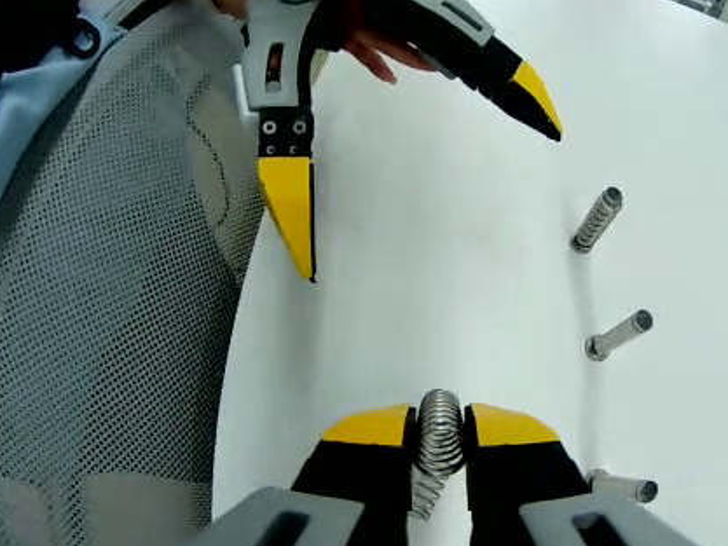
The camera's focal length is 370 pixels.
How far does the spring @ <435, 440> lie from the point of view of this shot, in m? 0.096 m
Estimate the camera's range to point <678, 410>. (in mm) 161 mm
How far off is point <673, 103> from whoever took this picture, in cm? 26.9 cm
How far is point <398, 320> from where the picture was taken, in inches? 8.8 in
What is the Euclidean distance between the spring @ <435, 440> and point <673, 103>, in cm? 43.4 cm
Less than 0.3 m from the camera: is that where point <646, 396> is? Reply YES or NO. YES
